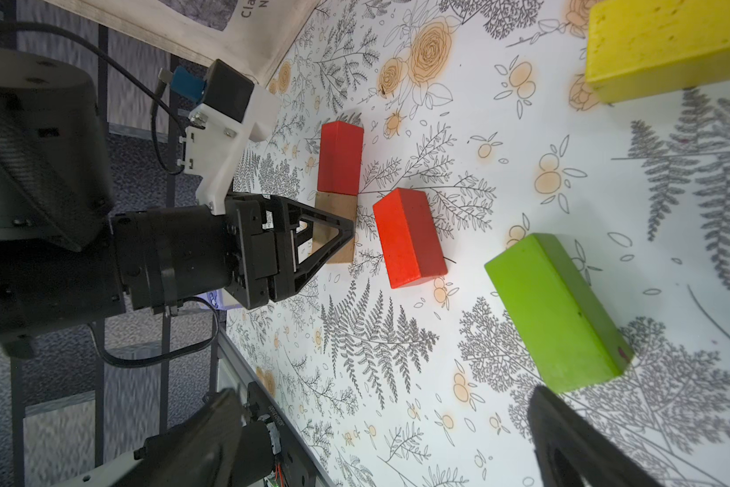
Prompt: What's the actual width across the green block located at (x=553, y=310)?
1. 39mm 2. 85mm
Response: 1. 39mm

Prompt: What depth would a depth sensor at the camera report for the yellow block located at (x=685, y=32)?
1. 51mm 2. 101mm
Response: 2. 101mm

